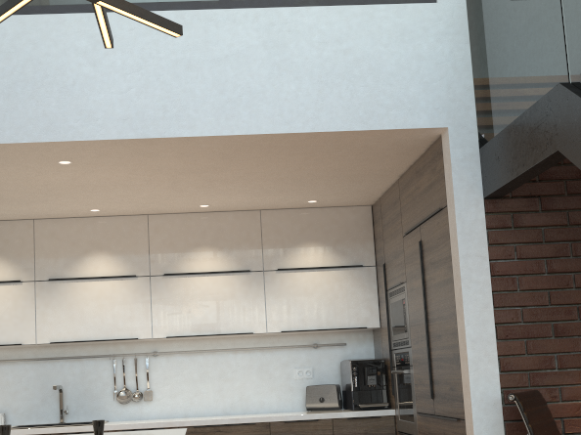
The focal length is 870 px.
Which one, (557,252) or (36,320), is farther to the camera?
(36,320)

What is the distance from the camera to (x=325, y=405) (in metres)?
6.54

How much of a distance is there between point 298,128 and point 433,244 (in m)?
1.09

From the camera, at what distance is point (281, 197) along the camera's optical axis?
6271mm

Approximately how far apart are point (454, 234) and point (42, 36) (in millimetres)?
2423

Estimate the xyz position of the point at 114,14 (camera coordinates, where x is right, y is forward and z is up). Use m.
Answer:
(-0.94, 4.65, 1.09)

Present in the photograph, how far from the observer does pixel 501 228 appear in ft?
15.3

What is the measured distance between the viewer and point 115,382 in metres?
6.61

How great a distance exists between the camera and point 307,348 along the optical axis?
22.4ft

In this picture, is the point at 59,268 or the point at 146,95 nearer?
the point at 146,95

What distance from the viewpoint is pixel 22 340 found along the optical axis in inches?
248

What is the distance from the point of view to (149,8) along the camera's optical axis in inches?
185

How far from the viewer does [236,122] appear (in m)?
4.61

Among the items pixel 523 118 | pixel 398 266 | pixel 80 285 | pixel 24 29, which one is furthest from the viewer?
pixel 80 285

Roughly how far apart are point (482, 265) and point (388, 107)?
975mm

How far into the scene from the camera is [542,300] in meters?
4.60

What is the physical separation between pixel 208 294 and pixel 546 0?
11.4 ft

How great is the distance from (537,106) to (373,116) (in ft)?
3.29

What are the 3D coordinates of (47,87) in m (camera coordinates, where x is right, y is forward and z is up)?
(-1.28, 4.54, 0.68)

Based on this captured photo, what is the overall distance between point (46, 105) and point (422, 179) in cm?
223

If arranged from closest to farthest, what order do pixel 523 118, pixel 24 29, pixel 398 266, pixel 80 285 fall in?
1. pixel 523 118
2. pixel 24 29
3. pixel 398 266
4. pixel 80 285

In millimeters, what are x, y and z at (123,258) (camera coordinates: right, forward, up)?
(-1260, 6485, -310)

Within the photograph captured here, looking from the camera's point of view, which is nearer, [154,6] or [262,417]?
[154,6]
